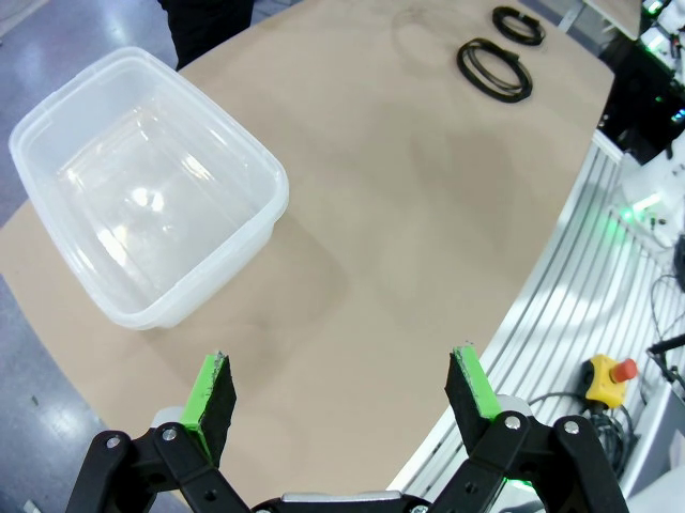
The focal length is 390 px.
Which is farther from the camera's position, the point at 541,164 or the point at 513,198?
the point at 541,164

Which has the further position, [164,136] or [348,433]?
[164,136]

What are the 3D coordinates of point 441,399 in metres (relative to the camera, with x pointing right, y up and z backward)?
(0.112, -0.154, -0.410)

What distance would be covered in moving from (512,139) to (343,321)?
407mm

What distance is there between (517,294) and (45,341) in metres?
0.60

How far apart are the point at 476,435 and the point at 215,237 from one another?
1.277ft

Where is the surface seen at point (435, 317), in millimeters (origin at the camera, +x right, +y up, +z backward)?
(109, -65, -443)

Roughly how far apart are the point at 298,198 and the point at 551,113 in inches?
19.90

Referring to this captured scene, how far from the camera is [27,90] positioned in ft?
5.01

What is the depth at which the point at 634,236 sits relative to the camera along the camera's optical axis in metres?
0.73

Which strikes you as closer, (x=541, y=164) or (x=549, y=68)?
(x=541, y=164)

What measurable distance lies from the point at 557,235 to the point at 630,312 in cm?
24.6

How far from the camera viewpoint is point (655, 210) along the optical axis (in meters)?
0.69

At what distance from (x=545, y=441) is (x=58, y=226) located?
410 millimetres

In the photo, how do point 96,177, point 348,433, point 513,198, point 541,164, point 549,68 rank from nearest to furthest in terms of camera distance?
point 348,433 < point 96,177 < point 513,198 < point 541,164 < point 549,68

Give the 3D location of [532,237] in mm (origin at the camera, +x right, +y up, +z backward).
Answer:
(270, 36, -504)

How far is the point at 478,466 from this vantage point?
3.11 inches

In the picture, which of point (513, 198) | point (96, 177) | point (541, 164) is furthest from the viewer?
point (541, 164)

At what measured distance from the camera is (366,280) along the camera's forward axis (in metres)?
0.45

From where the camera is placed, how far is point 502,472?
76 millimetres

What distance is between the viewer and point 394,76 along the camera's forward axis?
22.71 inches

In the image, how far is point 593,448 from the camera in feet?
0.26

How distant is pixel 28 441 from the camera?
98.9cm
